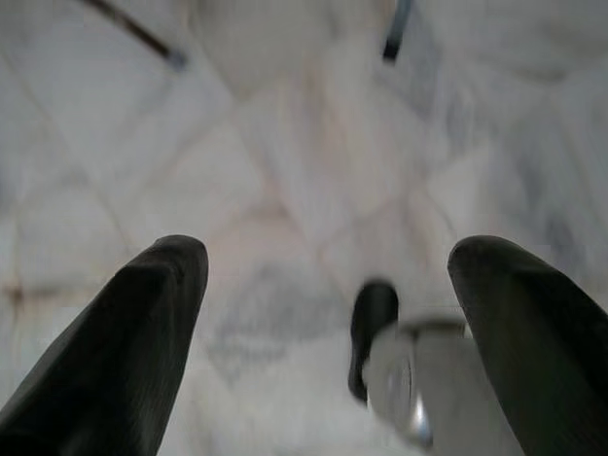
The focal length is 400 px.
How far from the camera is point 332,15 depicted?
24.89 inches

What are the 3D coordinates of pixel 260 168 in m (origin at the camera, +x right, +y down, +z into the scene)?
(-0.071, -0.095, 0.633)

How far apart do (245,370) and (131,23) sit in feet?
1.84

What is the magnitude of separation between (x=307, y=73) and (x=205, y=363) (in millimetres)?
494

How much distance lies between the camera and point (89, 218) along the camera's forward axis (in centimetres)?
65.0

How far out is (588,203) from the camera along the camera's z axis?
0.60 m

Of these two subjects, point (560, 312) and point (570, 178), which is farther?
point (570, 178)

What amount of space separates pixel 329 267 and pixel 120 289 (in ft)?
1.83

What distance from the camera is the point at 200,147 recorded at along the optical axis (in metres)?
0.64

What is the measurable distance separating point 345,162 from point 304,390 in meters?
0.37

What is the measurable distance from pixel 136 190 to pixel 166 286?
0.63 meters

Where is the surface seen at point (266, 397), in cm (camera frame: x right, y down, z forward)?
(-6.0, 26.9, 61.8)

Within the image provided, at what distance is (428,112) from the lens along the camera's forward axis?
61.9cm

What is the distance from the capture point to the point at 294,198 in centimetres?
62.8

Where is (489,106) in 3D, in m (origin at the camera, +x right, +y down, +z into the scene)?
(0.292, -0.191, 0.614)

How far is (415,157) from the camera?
24.32 inches

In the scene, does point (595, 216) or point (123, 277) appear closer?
point (123, 277)

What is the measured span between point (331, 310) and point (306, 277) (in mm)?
64

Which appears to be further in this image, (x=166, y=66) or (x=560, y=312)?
(x=166, y=66)

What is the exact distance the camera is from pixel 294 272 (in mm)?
623

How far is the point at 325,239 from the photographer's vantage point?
2.043 ft
